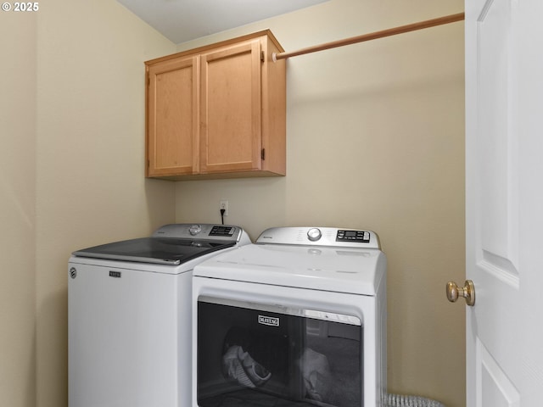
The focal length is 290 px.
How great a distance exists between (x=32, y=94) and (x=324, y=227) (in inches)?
65.4

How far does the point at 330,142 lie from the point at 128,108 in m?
1.35

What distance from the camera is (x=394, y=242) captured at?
1.66m

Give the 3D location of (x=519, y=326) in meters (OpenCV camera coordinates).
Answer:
(0.44, 0.22, 0.51)

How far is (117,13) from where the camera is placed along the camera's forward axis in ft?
5.90

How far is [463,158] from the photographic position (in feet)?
5.02

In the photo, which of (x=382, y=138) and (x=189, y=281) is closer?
(x=189, y=281)

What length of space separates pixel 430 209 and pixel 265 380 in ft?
3.99

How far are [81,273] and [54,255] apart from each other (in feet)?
0.79

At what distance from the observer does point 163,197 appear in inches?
86.0

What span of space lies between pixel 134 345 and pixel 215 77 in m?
1.53

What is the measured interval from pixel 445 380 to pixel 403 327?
32 centimetres

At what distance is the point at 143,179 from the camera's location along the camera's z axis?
202cm

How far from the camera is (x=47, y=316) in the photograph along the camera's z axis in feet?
4.81

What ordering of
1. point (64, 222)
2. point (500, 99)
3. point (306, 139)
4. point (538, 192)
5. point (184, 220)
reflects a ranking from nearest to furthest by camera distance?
point (538, 192) → point (500, 99) → point (64, 222) → point (306, 139) → point (184, 220)

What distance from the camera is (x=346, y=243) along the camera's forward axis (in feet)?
5.16

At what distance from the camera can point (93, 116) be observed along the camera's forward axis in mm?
1667

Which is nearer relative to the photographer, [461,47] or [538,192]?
[538,192]

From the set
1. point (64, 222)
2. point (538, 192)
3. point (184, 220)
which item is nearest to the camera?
point (538, 192)

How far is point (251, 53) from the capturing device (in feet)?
5.51

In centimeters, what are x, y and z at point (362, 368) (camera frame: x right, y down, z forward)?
(30, 55, 95)

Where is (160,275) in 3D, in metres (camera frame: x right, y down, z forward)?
(-0.47, 0.31, 1.22)

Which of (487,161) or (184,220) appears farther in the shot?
(184,220)
